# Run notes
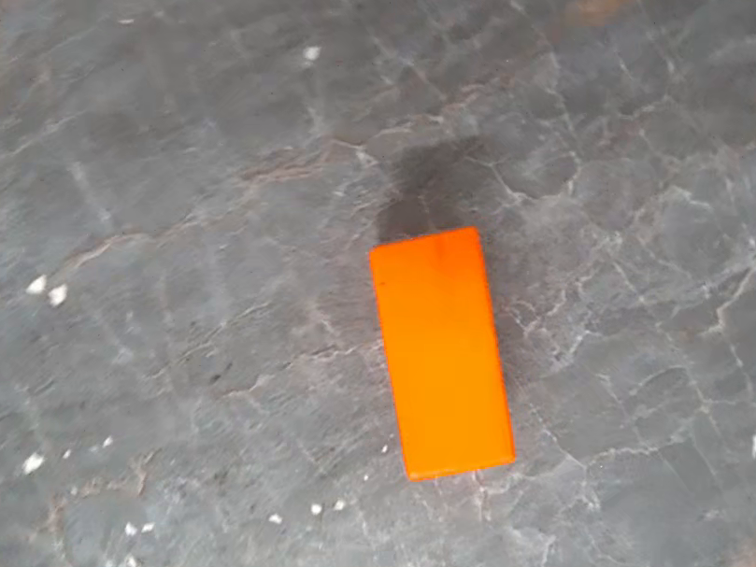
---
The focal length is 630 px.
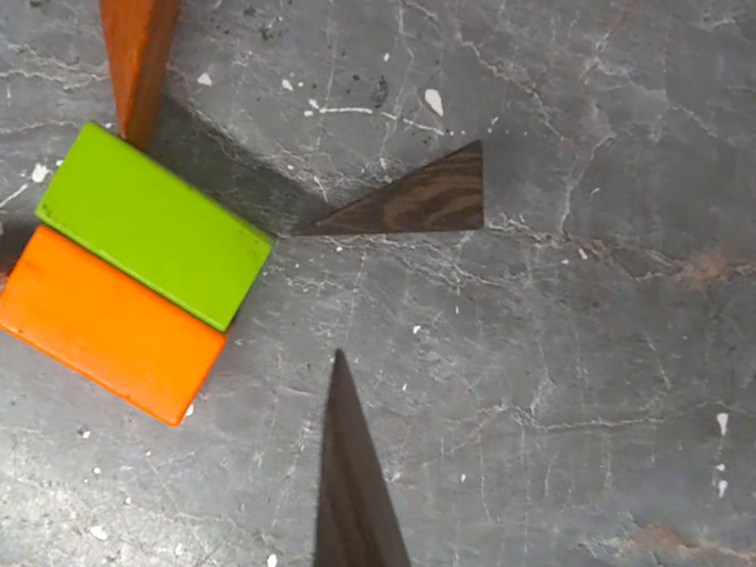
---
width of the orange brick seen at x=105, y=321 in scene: 2.9 cm
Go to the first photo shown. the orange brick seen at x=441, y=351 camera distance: 16.4 cm
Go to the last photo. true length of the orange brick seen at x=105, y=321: 5.9 cm
